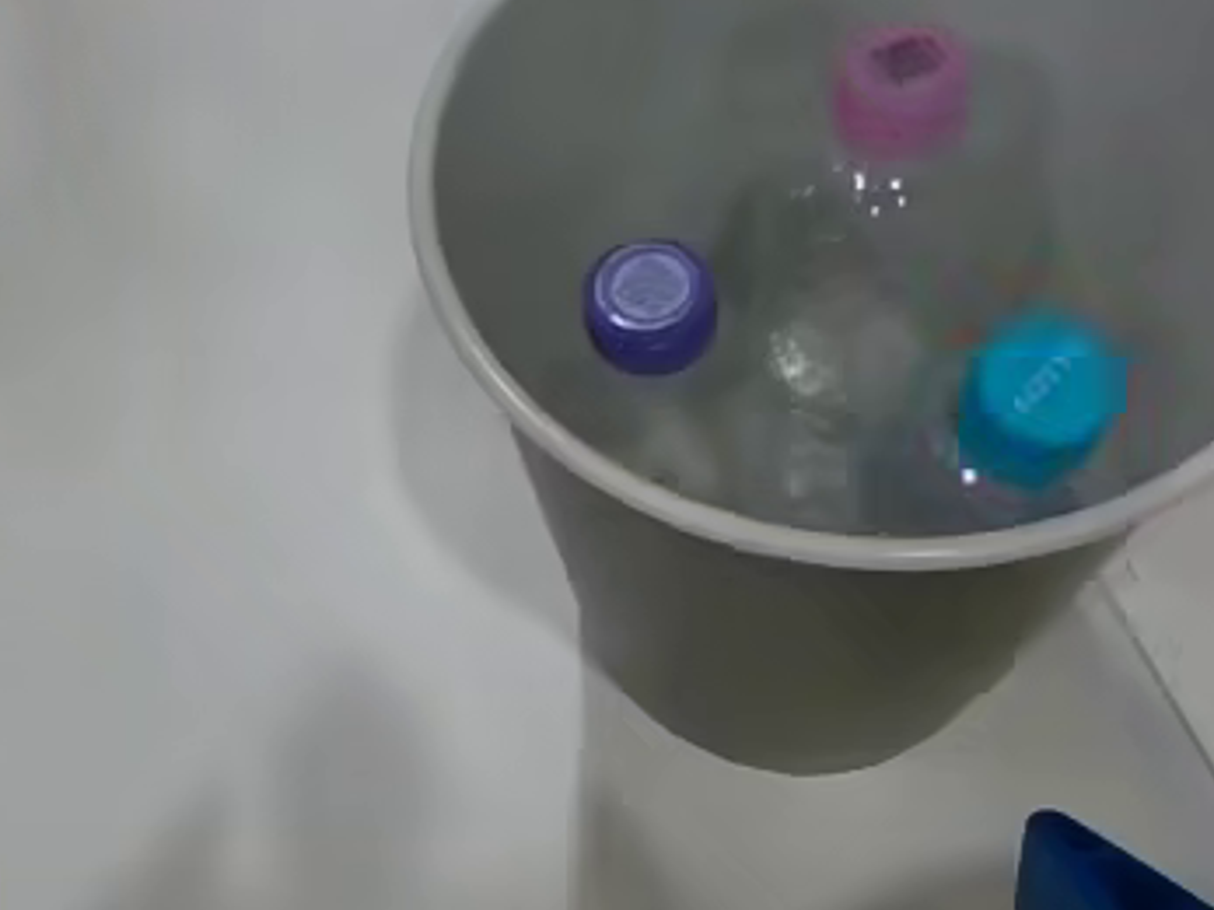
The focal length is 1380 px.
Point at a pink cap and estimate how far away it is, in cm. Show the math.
Position in the image: (893, 92)
Edge pixels: (837, 91), (967, 91)
Apparent size = 967 − 837 = 130 px
Real size ≈ 3.0 cm
Distance = focal length × real size / apparent size = 1380 × 3.0 / 130 = 31.8 cm
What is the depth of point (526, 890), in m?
0.463
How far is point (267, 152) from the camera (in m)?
0.626
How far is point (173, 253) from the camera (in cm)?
60.4
